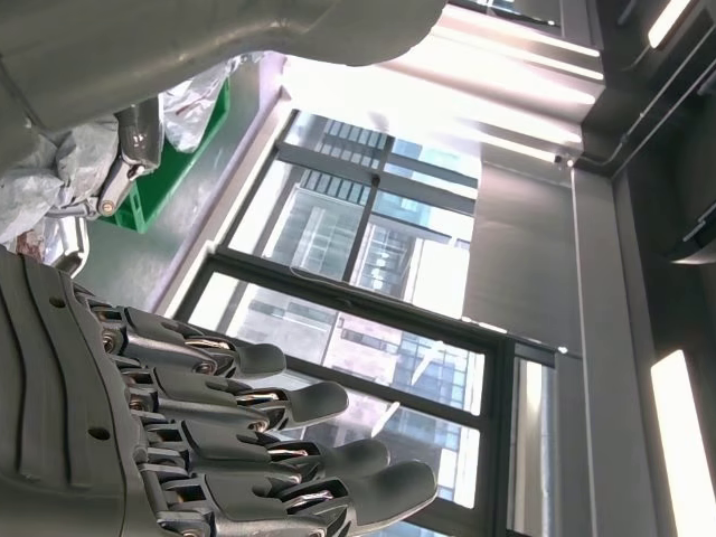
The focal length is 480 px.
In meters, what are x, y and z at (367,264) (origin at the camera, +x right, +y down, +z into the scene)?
(0.058, -0.027, 3.403)

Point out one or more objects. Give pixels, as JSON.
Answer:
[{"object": "green crate", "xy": [180, 156]}]

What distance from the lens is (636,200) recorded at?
3238 millimetres

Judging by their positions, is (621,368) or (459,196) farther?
(459,196)

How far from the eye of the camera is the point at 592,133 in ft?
11.944

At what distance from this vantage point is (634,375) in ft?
8.780

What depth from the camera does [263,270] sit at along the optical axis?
122.80 inches

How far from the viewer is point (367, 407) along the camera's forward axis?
2.822 metres

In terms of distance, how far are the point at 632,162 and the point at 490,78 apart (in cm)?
113.2

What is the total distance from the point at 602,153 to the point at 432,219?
1.262 m

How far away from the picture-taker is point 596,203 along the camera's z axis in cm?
345.0

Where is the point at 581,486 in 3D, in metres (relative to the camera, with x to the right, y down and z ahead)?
(1.161, 1.140, 2.586)

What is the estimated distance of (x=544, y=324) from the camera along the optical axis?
9.815ft

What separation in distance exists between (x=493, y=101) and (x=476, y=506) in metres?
2.726

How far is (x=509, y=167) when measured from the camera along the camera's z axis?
3856 millimetres

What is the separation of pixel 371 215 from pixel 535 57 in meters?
1.571

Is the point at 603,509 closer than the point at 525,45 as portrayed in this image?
Yes
